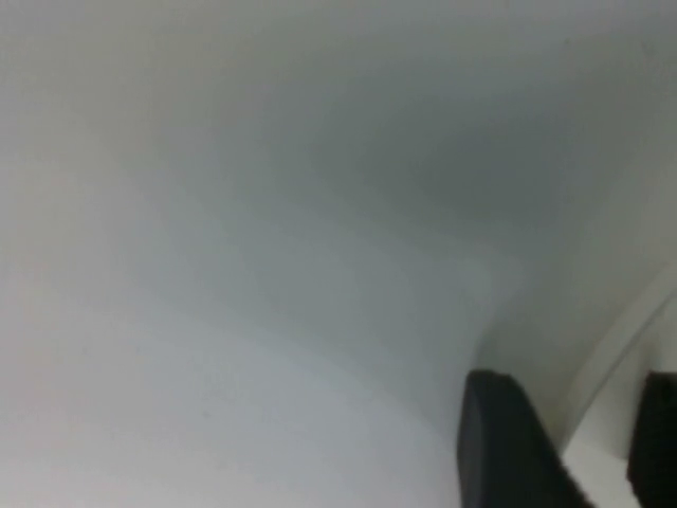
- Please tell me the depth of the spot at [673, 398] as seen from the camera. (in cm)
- 10.4cm
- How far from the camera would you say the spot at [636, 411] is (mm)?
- 132mm
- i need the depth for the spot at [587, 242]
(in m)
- 0.124m
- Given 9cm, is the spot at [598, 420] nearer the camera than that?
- no
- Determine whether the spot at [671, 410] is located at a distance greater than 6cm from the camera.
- yes
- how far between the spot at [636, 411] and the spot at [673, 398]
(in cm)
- 3.0cm
